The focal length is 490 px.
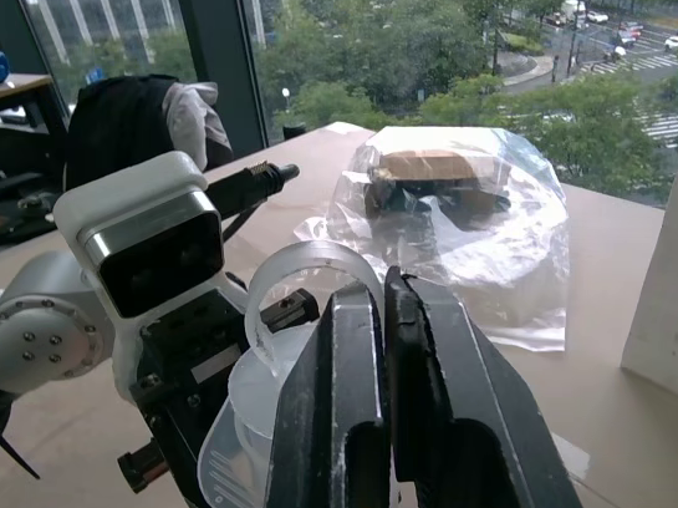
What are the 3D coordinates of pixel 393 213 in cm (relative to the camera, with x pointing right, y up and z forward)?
(5.6, 4.1, 51.8)

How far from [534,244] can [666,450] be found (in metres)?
0.195

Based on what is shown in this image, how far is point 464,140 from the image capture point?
57.8cm

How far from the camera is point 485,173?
20.59 inches

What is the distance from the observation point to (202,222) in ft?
0.547

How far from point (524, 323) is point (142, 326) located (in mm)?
316

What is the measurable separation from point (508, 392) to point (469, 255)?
1.311 ft

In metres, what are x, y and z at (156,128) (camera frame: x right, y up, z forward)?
(-0.411, 0.279, 1.108)

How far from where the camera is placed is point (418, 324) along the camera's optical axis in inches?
3.06

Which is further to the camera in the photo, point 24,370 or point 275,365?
point 24,370

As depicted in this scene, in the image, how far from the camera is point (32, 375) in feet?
0.814

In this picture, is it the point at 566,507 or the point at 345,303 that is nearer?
the point at 566,507

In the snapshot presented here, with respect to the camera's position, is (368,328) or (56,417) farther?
(56,417)

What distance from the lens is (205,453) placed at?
14.5 centimetres

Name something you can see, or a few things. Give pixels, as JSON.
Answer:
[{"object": "whitish ring", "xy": [299, 280]}]

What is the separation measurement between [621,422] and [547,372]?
57mm

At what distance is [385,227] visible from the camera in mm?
509

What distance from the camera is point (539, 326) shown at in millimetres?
404
